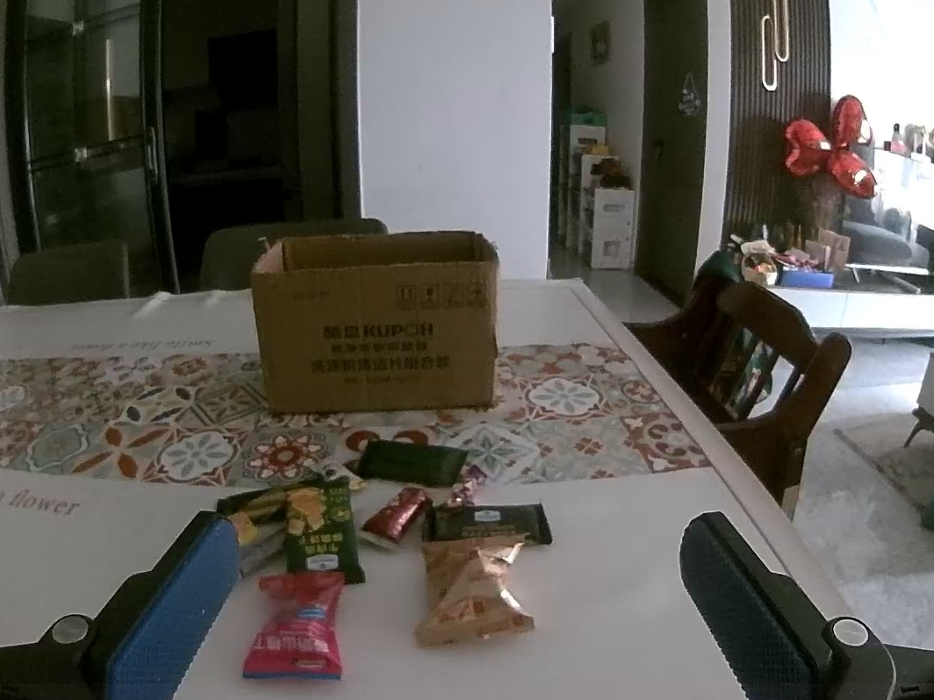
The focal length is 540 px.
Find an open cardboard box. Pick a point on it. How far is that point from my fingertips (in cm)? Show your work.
Where the fingertips would meet: at (465, 502), depth ≈ 12.9 cm
Open cardboard box: at (376, 321), depth ≈ 49.5 cm
Ahead = object depth − fingertip depth = 49.5 − 12.9 = 36.6 cm
Right of the fingertips ≈ -7.9 cm
Down from the fingertips ≈ -6.6 cm
Straight-line distance = √(ahead² + right² + down²) = √(36.6² + (-7.9)² + (-6.6)²) = 38.0 cm
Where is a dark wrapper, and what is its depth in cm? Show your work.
Position in the image: (487, 523)
Opposite edges: (422, 524), (549, 524)
Span in pixels = 549 − 422 = 127 px
Physical span ≈ 9.1 cm
Depth = focal length × physical span / span in pixels = 540 × 9.1 / 127 = 38.7 cm
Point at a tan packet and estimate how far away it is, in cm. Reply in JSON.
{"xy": [470, 592], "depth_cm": 28.8}
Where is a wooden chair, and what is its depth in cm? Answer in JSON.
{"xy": [751, 382], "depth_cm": 73.1}
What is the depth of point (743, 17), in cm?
205.0
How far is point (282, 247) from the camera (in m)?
0.593
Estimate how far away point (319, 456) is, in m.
0.464
